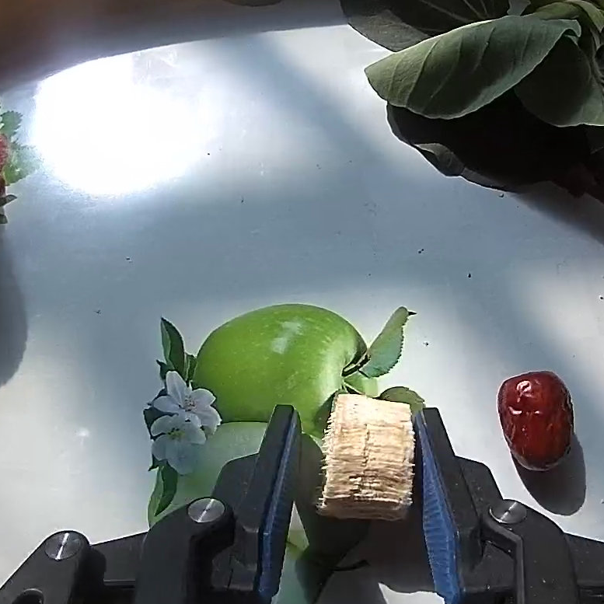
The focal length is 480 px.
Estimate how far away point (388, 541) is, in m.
0.119
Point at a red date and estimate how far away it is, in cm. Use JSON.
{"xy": [534, 403], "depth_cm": 11.7}
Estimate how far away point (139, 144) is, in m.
0.162
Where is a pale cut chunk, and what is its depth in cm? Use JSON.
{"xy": [369, 441], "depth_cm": 10.4}
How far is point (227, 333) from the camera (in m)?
0.137
